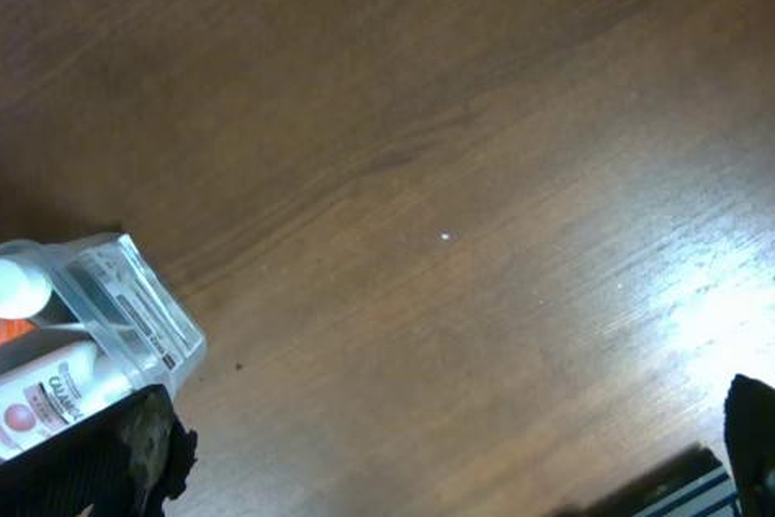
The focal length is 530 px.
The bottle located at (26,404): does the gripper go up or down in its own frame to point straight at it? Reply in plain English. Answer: You'd move down.
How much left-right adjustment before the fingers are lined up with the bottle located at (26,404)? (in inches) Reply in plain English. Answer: About 10.9 inches left.
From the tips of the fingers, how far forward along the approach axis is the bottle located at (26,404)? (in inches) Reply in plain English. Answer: The bottle located at (26,404): 7.9 inches.
